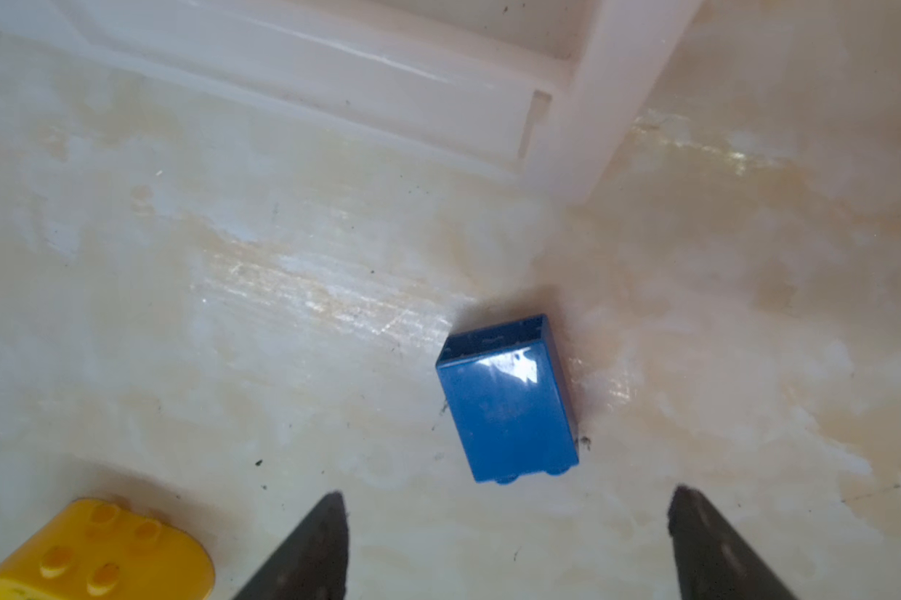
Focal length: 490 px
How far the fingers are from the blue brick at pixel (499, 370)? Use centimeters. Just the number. 4.2
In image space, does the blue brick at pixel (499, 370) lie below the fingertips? no
